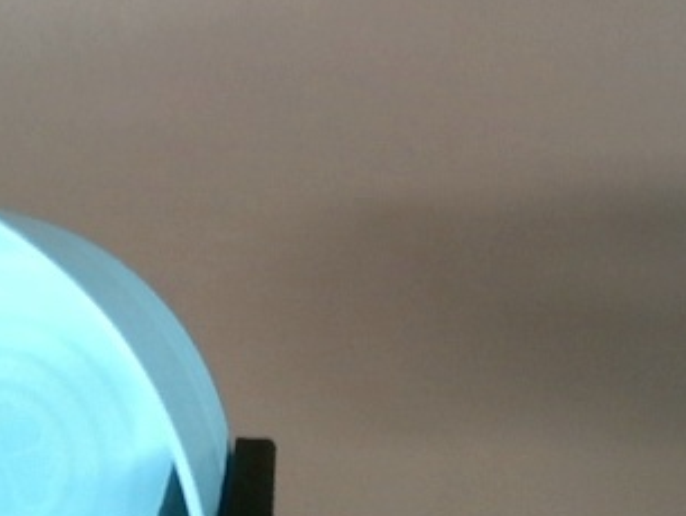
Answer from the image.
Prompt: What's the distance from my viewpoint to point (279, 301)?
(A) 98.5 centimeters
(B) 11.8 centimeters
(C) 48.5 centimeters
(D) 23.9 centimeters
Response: (C) 48.5 centimeters

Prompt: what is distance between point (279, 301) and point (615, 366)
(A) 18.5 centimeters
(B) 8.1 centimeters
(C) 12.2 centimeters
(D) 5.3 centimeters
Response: (A) 18.5 centimeters

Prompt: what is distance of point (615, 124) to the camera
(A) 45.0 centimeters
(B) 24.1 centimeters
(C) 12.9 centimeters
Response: (A) 45.0 centimeters

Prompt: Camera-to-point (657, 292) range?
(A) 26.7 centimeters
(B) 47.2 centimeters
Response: (B) 47.2 centimeters

